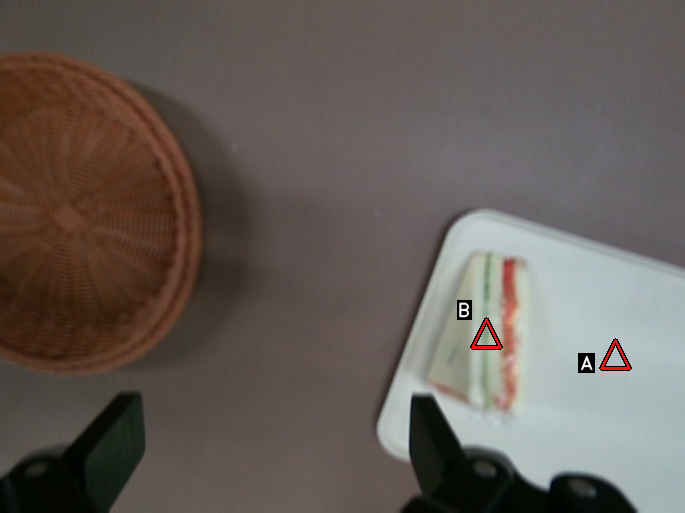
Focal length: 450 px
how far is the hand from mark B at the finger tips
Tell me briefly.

270 mm.

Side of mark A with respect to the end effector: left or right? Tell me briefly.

It's right for mark A.

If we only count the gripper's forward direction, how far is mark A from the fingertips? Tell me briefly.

258 mm or so.

